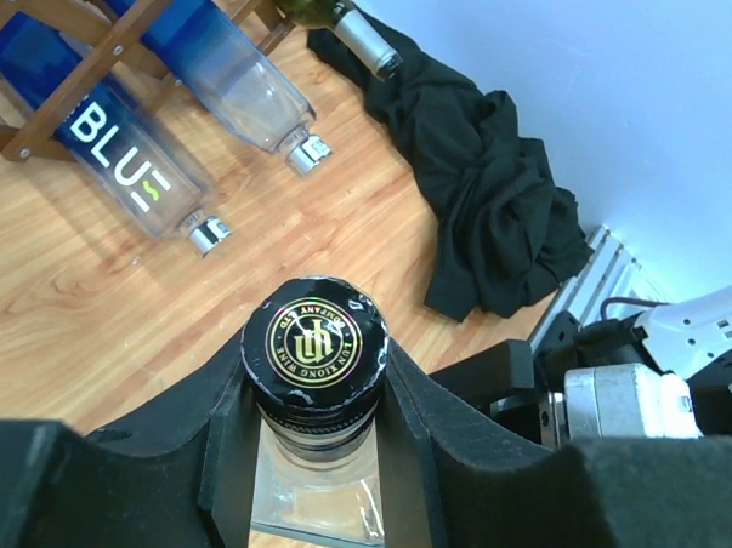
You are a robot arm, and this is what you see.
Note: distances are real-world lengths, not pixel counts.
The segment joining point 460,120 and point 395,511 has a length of 66.8 centimetres.
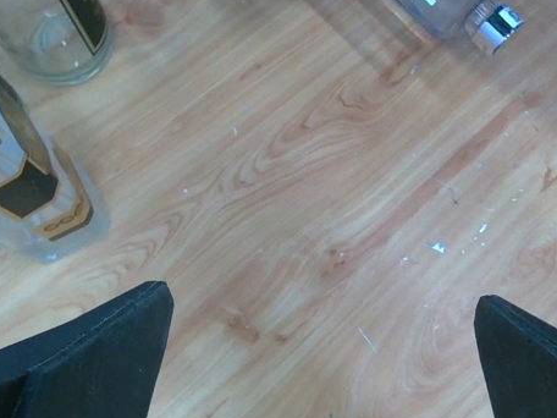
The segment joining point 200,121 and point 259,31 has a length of 9.9 centimetres.
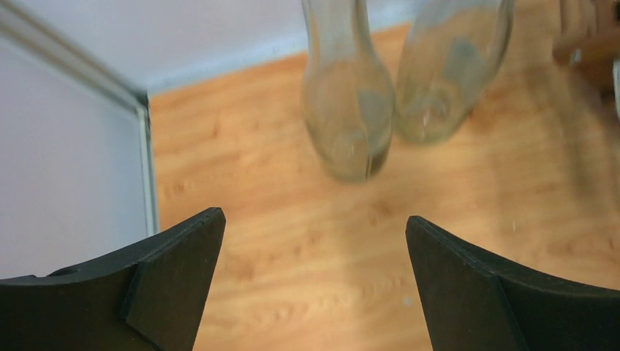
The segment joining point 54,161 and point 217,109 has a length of 19.6 centimetres.
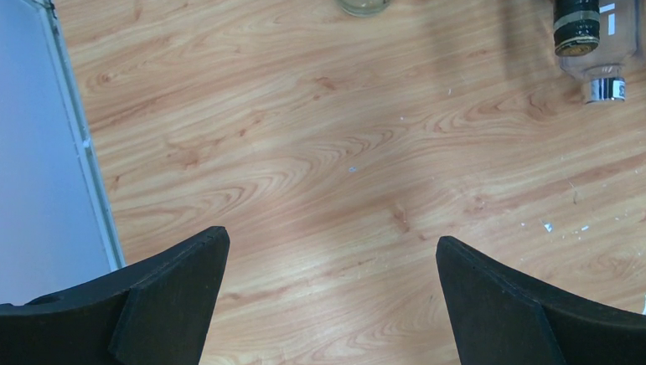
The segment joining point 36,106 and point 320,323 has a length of 40.5 centimetres.
